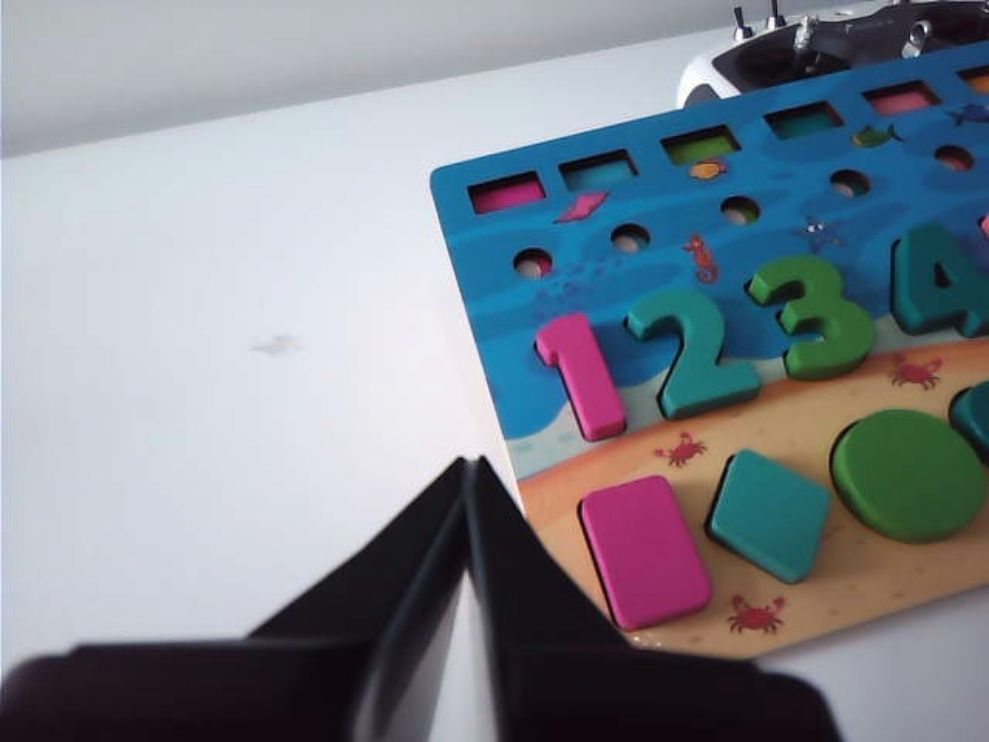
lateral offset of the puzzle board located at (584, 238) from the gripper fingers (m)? right 0.027 metres
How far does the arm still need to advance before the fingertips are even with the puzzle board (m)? 0.113 metres
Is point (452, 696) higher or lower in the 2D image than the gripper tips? lower
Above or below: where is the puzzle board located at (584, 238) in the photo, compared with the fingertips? above
